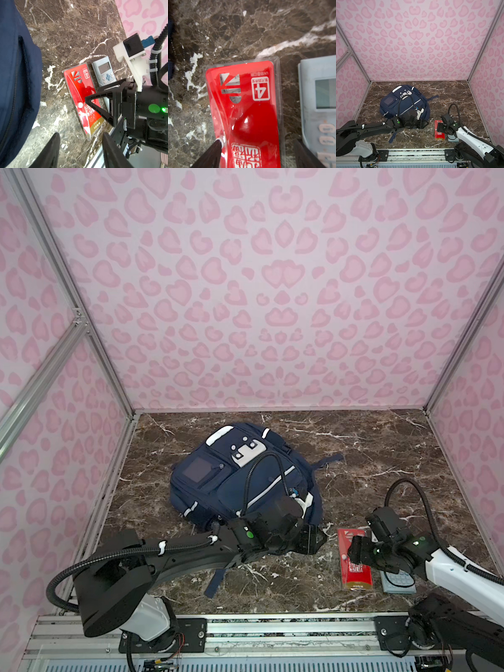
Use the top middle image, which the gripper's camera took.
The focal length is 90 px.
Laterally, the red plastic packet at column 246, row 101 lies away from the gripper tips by 1cm left.
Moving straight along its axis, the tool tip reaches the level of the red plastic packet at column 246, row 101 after 2cm.
